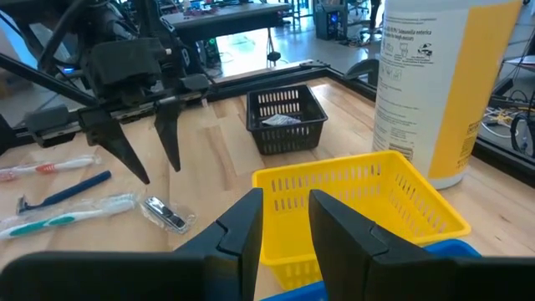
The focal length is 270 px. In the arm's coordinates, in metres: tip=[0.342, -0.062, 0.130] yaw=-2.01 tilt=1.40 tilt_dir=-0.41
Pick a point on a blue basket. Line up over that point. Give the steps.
Blue basket: pixel (452, 247)
Where the gripper would land: below the image
Gap right in the image: about 0.104 m
Gap up in the image: about 0.039 m
Image right, in the arm's axes = (cos(yaw), sin(yaw)) = (cos(-2.01), sin(-2.01)) = (-0.425, -0.905)
Image up, in the arm's axes = (-sin(yaw), cos(yaw)) = (0.905, -0.425)
Move = gap right * image right + gap up * image up = 0.104 * (-0.425, -0.905) + 0.039 * (0.905, -0.425) = (-0.009, -0.111) m
Goal = tip + move = (0.342, -0.062) + (-0.009, -0.111) = (0.333, -0.173) m
Distance to move = sqrt((-0.009)^2 + (-0.111)^2) = 0.111 m
Lined up before moving (within 0.02 m)? 0.111 >= 0.02, so no
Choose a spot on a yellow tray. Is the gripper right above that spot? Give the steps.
Yellow tray: pixel (374, 181)
Where the gripper would land: below the image
Gap right in the image: about 0.090 m
Gap up in the image: about 0.151 m
Image right, in the arm's axes = (cos(yaw), sin(yaw)) = (cos(-2.01), sin(-2.01)) = (-0.425, -0.905)
Image up, in the arm's axes = (-sin(yaw), cos(yaw)) = (0.905, -0.425)
Move = gap right * image right + gap up * image up = 0.090 * (-0.425, -0.905) + 0.151 * (0.905, -0.425) = (0.098, -0.146) m
Goal = tip + move = (0.342, -0.062) + (0.098, -0.146) = (0.440, -0.208) m
Distance to move = sqrt(0.098^2 + (-0.146)^2) = 0.176 m
Lined up (within 0.02 m)? 0.176 >= 0.02, so no
